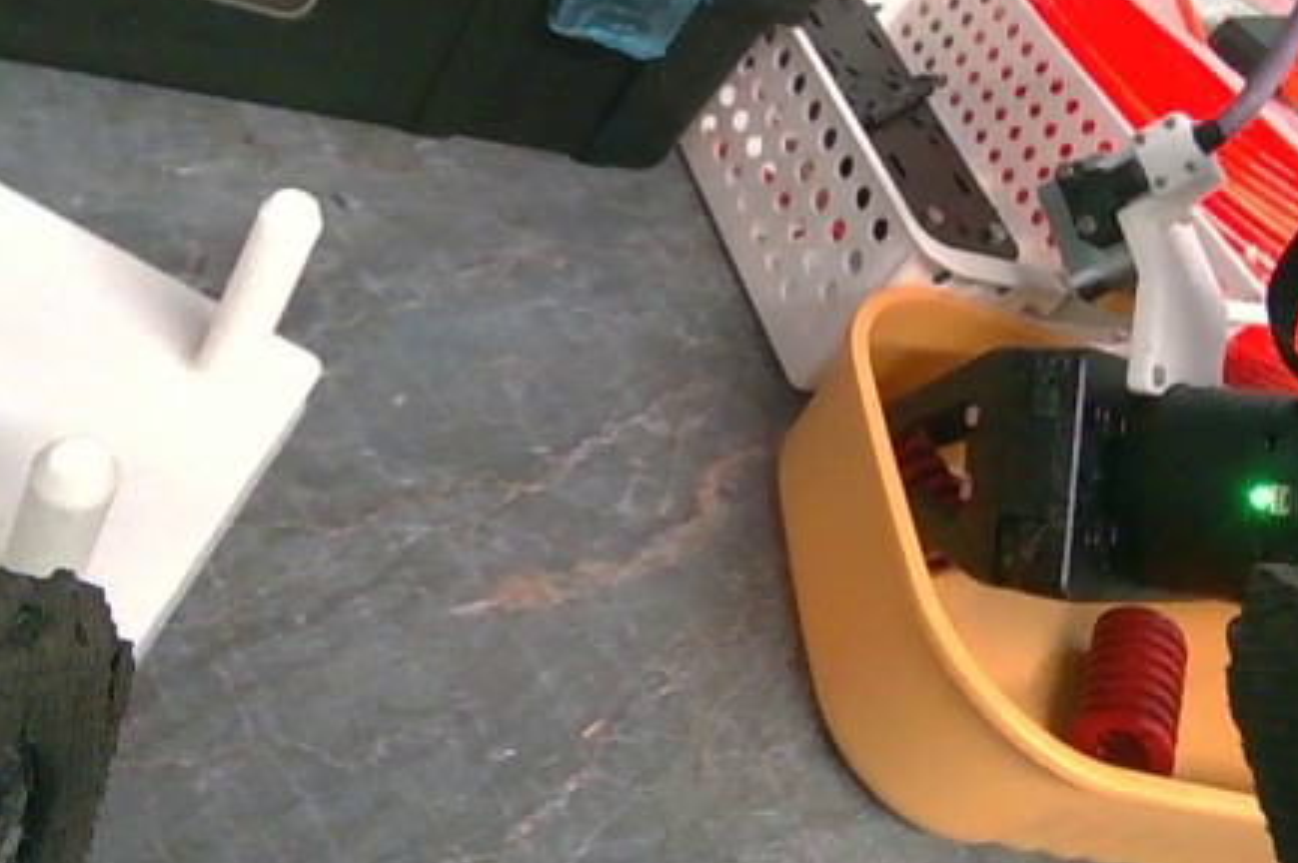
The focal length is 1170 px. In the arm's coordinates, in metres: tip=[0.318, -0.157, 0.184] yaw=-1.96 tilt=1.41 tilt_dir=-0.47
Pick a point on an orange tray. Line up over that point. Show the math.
Orange tray: at (942, 669)
Spot straight below the gripper: below the picture
Gap right in the picture: about 0.122 m
Gap up in the picture: about 0.113 m
Picture right, in the arm's axes = (cos(yaw), sin(yaw)) = (cos(-1.96), sin(-1.96)) = (-0.379, -0.925)
Picture up, in the arm's axes = (-sin(yaw), cos(yaw)) = (0.925, -0.379)
Move = gap right * picture right + gap up * picture up = 0.122 * (-0.379, -0.925) + 0.113 * (0.925, -0.379) = (0.058, -0.156) m
New position = tip + move = (0.318, -0.157) + (0.058, -0.156) = (0.376, -0.313) m
Distance to move = sqrt(0.058^2 + (-0.156)^2) = 0.166 m
Already lined up (within 0.02 m)? 0.166 >= 0.02, so no
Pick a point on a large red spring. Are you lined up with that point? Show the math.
Large red spring: at (1128, 696)
Spot straight below the gripper: below the picture
Gap right in the picture: about 0.222 m
Gap up in the picture: about 0.157 m
Picture right, in the arm's axes = (cos(yaw), sin(yaw)) = (cos(-1.96), sin(-1.96)) = (-0.379, -0.925)
Picture up, in the arm's axes = (-sin(yaw), cos(yaw)) = (0.925, -0.379)
Move = gap right * picture right + gap up * picture up = 0.222 * (-0.379, -0.925) + 0.157 * (0.925, -0.379) = (0.061, -0.265) m
New position = tip + move = (0.318, -0.157) + (0.061, -0.265) = (0.379, -0.422) m
Distance to move = sqrt(0.061^2 + (-0.265)^2) = 0.272 m
Lined up (within 0.02 m)? 0.272 >= 0.02, so no
